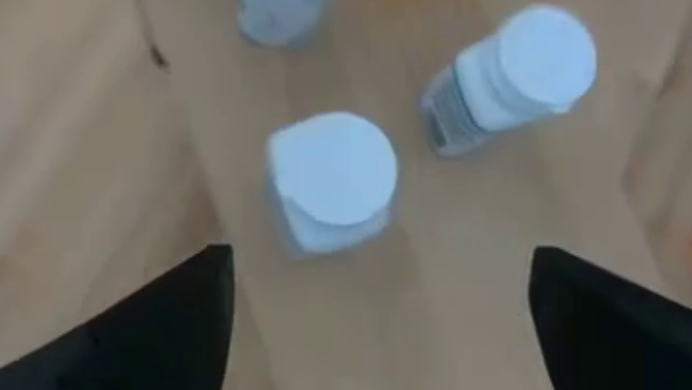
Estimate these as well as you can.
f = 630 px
How far off is the spot at pixel column 307, row 153 from whoever took this picture? Round it. Reply in plain English.
It's about 0.21 meters away.
How far off is the spot at pixel column 71, row 350 from whoever took this picture? Round it. Reply in plain English.
It's about 0.07 meters away.
How far off is the spot at pixel column 572, row 168 from whoever took this picture? Round it. Reply in plain English.
It's about 0.32 meters away.
